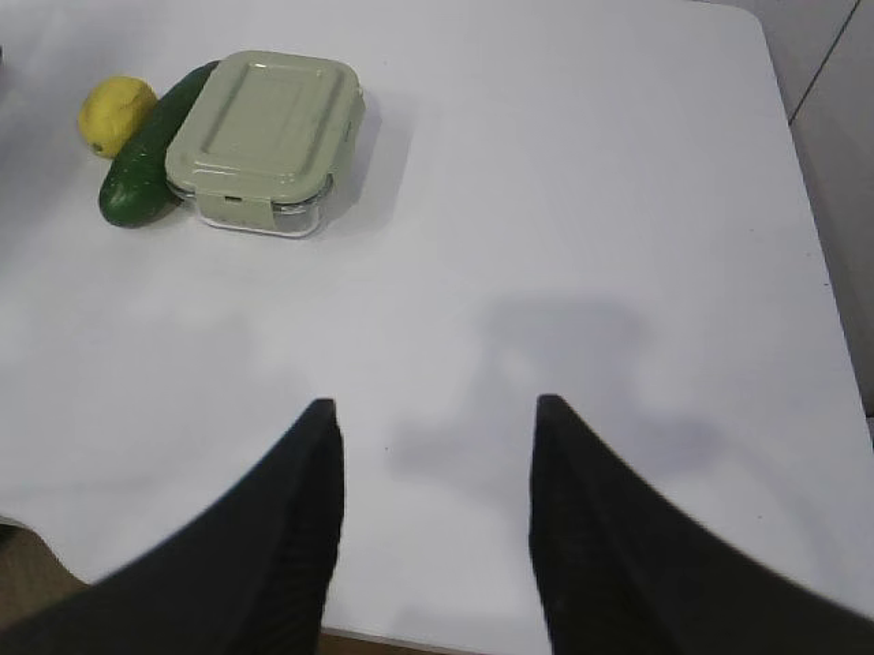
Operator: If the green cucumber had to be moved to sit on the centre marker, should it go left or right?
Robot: right
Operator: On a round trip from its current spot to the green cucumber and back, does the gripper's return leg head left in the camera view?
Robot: no
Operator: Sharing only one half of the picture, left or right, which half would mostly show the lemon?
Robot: left
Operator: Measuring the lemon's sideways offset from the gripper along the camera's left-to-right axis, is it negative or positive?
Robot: negative
